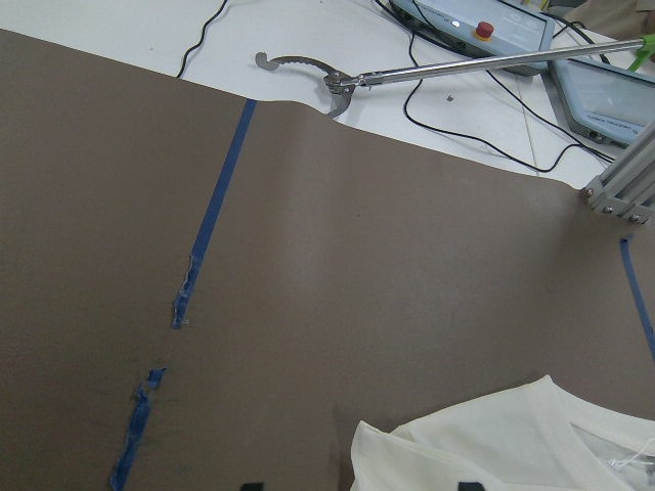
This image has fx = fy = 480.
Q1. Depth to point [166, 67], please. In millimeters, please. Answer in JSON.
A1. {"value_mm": 614}

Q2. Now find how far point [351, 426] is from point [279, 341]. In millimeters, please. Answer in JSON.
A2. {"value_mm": 74}

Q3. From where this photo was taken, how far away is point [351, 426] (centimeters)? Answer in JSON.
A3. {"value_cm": 31.1}

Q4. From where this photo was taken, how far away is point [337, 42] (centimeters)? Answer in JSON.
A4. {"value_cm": 75.0}

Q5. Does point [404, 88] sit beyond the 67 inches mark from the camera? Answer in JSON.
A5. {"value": false}

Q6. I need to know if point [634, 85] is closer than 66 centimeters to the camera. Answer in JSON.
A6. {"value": false}

